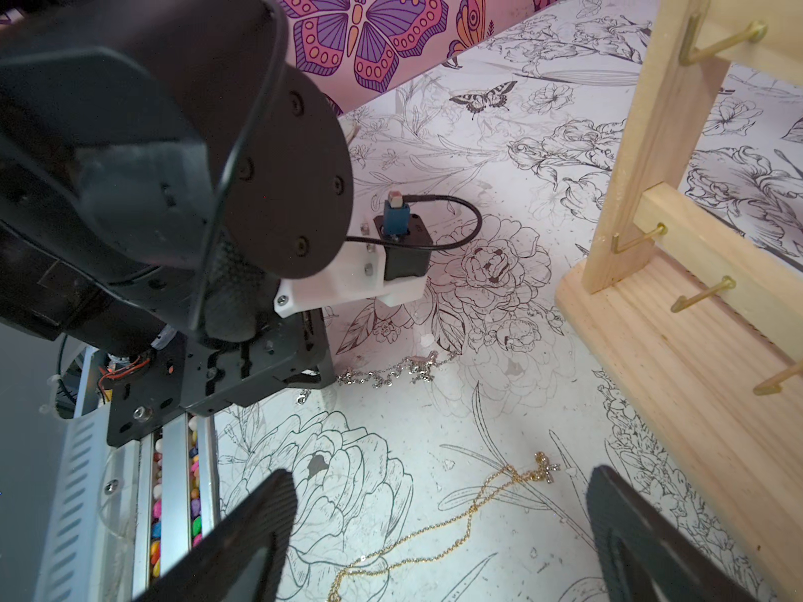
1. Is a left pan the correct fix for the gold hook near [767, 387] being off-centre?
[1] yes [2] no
2
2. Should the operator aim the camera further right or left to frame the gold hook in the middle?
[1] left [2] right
2
